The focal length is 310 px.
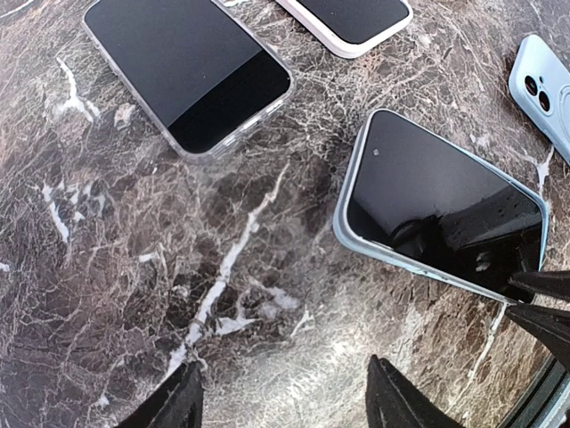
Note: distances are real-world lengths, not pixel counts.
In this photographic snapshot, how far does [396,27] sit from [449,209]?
11.8 centimetres

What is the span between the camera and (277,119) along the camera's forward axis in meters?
0.159

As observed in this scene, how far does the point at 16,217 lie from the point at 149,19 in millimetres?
148

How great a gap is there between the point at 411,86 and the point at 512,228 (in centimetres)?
10.6

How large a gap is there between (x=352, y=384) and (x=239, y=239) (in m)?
0.101

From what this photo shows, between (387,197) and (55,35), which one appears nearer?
(387,197)

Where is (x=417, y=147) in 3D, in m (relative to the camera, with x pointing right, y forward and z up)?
(0.070, 0.140, 0.034)

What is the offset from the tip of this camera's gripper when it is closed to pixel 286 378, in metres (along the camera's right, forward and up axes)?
(0.002, 0.053, -0.032)

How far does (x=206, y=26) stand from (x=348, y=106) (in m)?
0.096

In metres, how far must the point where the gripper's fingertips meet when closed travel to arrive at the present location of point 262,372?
0.060

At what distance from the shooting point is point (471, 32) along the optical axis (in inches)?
7.01

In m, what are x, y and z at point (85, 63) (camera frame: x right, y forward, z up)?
(-0.125, 0.156, 0.099)

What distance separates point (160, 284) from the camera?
14.6 centimetres

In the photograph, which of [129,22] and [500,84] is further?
[500,84]

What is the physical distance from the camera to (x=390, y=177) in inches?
5.35

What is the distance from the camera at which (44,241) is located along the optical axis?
0.470ft

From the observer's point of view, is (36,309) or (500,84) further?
(500,84)

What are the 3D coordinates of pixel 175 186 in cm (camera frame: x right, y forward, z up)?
(-5.3, 15.2, 1.5)

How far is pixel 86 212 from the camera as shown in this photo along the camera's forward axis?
0.147m

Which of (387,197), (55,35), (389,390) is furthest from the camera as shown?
(55,35)

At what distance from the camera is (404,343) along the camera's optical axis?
0.496 ft

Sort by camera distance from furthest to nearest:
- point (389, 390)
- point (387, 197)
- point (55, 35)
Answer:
point (55, 35) → point (387, 197) → point (389, 390)

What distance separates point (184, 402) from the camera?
2.60 inches

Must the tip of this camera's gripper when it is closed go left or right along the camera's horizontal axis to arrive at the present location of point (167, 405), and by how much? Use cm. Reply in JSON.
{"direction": "left", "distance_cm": 3.0}

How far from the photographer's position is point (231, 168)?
0.507ft

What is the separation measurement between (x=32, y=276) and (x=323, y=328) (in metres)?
0.173

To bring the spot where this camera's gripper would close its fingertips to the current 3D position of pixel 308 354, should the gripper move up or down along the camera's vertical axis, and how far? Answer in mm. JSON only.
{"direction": "down", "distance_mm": 18}
